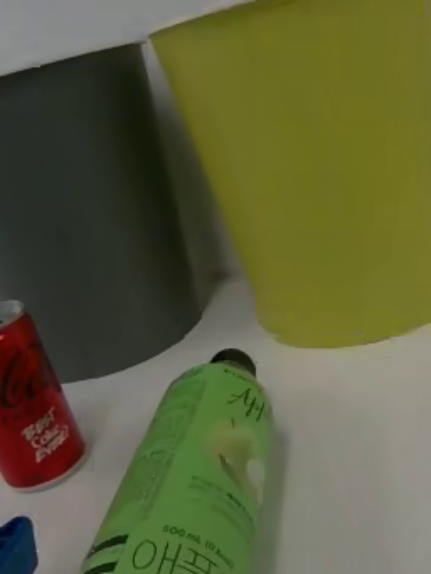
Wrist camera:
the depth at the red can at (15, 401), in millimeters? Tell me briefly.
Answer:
The red can at (15, 401) sits 381 mm from the camera.
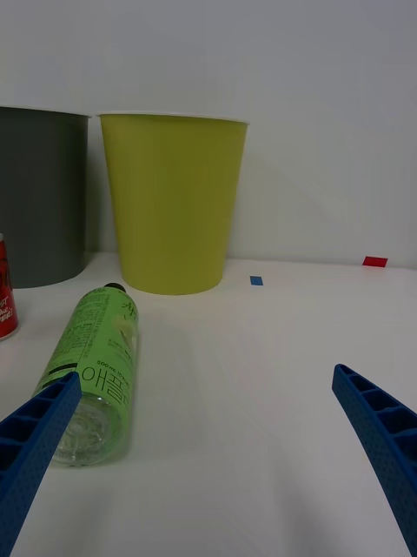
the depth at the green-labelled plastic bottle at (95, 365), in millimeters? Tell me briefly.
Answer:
The green-labelled plastic bottle at (95, 365) sits 224 mm from the camera.
